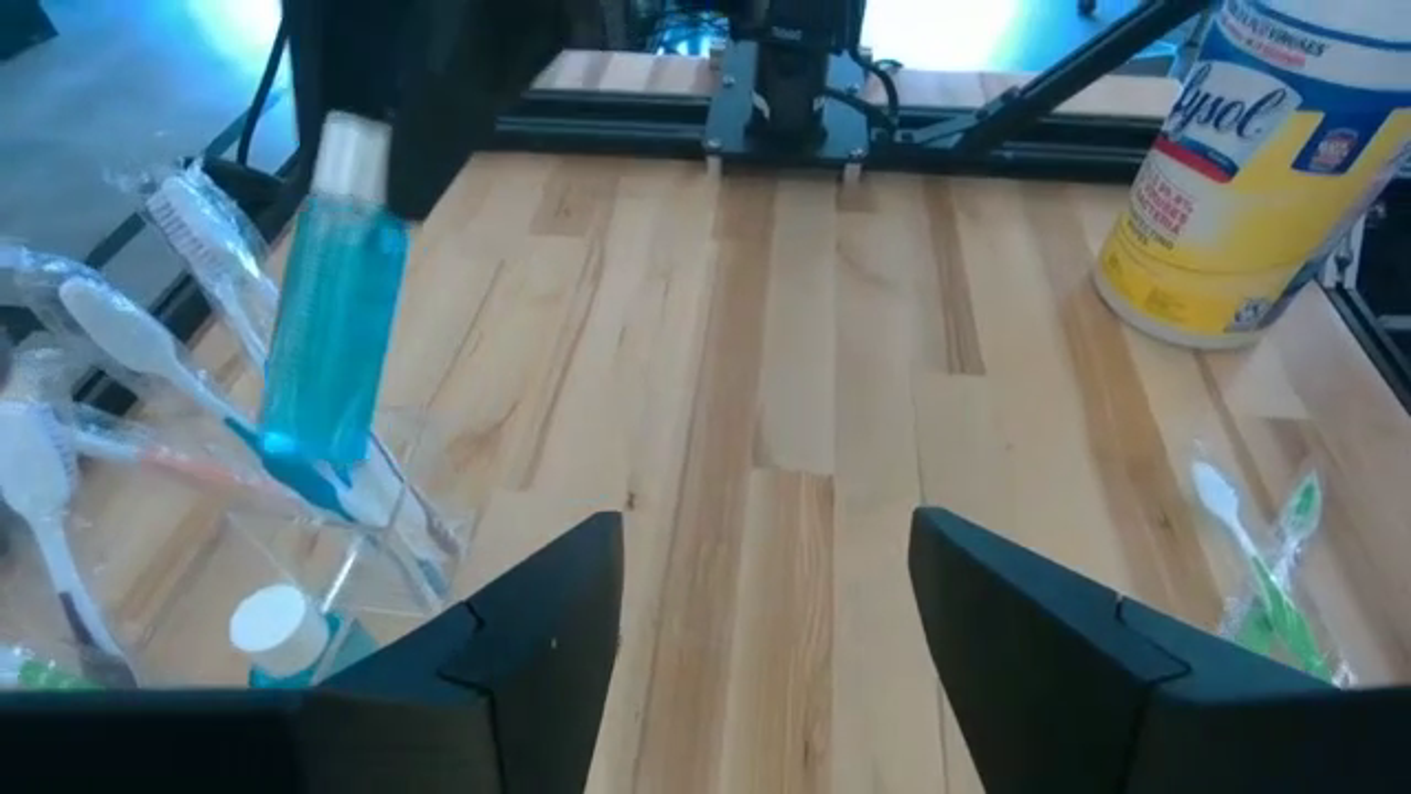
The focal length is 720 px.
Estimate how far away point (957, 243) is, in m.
0.50
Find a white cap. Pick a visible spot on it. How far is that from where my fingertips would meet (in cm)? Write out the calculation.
Where the fingertips would meet: pixel (776, 528), depth ≈ 11.0 cm
White cap: pixel (276, 620), depth ≈ 22.4 cm
Forward = object depth - fingertip depth = 22.4 - 11.0 = 11.4 cm
Right of the fingertips ≈ -14.7 cm
Down from the fingertips ≈ 5.0 cm
Straight-line distance = √(forward² + right² + down²) = √(11.4² + (-14.7)² + 5.0²) = 19.3 cm
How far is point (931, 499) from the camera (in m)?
0.36
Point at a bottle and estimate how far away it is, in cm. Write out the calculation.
Location: (345, 267)
Edge pixels: (307, 458), (375, 122)
Size in the image = √((375 - 307)² + (458 - 122)²) = 343 px
Real size ≈ 9.5 cm
Distance = focal length · real size / size in the image = 720 · 9.5 / 343 = 19.9 cm
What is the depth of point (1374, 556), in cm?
33.9
